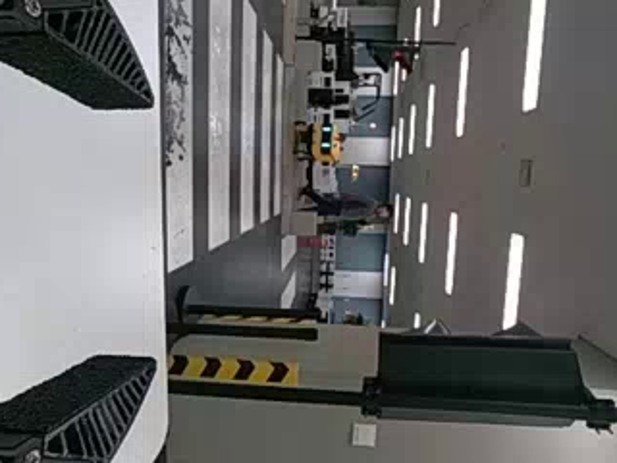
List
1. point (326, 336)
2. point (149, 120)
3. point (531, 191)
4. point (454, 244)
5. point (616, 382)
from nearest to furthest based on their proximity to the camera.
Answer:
point (149, 120) < point (616, 382) < point (326, 336) < point (531, 191) < point (454, 244)

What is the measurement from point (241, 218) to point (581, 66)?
3.048 m

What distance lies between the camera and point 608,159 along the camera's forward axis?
2.660 meters

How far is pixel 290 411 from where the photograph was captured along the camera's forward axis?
91.27 inches

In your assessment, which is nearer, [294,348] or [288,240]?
[294,348]

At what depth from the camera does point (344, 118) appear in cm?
886.0

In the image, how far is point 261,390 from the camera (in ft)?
4.912

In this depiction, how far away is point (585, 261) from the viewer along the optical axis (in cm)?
287.3

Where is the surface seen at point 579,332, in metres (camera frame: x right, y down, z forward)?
(1.900, 0.711, 2.905)

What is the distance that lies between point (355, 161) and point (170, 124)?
744.1 cm

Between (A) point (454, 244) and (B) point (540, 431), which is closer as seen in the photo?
(B) point (540, 431)

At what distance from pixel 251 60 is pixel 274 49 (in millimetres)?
1339

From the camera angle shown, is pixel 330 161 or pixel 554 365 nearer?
pixel 554 365

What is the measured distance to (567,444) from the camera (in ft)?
7.256

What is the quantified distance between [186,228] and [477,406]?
6.382 ft

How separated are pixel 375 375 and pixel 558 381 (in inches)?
39.83

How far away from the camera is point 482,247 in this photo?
5012mm

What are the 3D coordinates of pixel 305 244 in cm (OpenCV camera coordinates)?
(-6.6, 28.7, 965.8)

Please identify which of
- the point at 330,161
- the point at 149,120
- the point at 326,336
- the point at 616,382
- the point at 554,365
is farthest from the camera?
the point at 330,161

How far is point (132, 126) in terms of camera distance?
531 mm

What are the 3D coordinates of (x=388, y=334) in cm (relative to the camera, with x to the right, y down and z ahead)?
(30.6, 39.5, 160.3)

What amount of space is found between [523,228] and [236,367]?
2970mm

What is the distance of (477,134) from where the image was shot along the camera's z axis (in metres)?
5.426
